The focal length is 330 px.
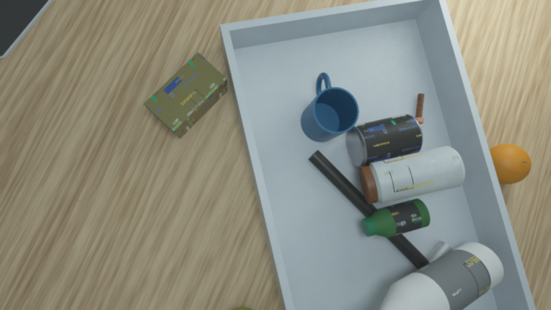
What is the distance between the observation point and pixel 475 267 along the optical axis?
50.3 cm

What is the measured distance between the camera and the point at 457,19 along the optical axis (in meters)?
0.663

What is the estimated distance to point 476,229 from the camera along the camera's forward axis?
1.995 ft

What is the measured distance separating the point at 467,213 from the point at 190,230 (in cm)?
50.9

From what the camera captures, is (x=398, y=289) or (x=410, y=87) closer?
(x=398, y=289)

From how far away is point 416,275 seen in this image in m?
0.483

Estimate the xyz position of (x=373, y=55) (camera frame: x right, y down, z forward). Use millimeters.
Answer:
(188, -191, 624)

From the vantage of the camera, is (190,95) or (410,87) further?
(410,87)

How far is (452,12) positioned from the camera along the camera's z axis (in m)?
0.663

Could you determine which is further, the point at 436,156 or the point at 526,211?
the point at 526,211

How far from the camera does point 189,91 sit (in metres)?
0.503

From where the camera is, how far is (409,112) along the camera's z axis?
0.621 metres

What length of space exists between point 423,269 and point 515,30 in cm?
54.6

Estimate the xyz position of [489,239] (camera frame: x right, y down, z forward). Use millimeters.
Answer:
(384, 152, 584)

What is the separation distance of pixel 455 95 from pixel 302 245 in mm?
385

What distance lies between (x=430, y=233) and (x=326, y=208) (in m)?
0.201

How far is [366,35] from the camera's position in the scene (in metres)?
0.627

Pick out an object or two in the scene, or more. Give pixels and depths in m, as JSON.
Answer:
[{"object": "can", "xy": [384, 139], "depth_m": 0.528}, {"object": "box", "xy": [187, 95], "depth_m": 0.502}, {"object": "mug", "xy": [329, 112], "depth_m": 0.594}, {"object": "bolt", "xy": [419, 108], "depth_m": 0.611}]
